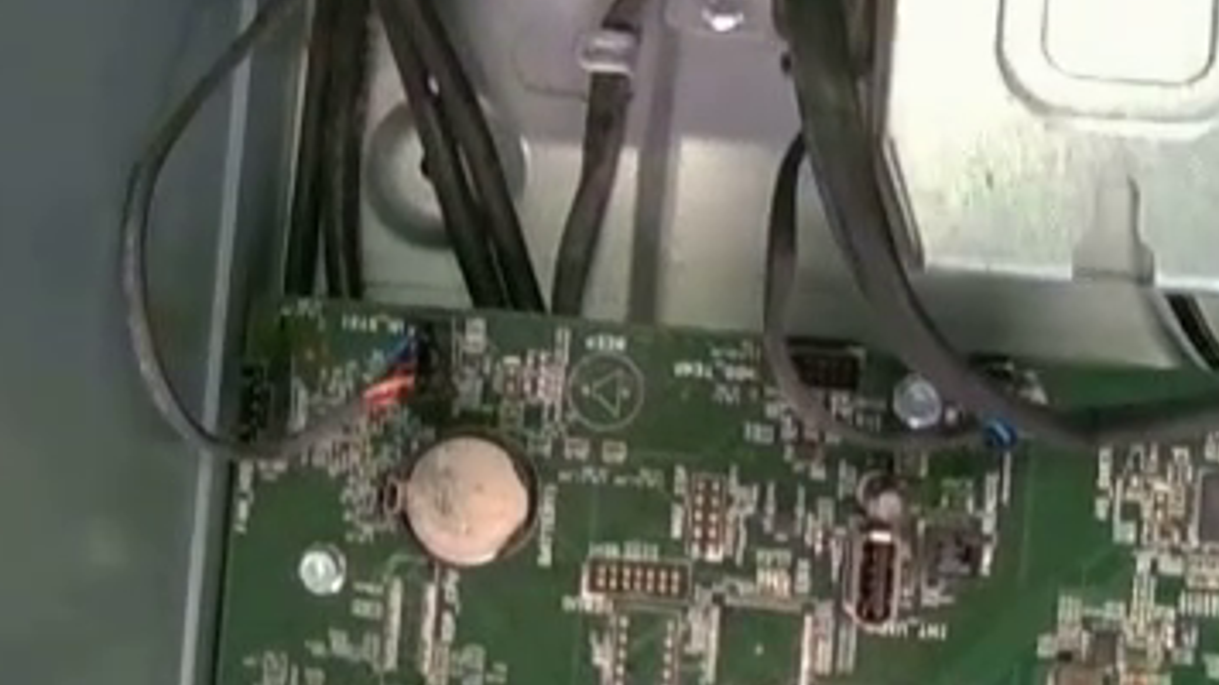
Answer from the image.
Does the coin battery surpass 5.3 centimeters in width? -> No
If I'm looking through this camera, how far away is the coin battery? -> 21.6 centimeters
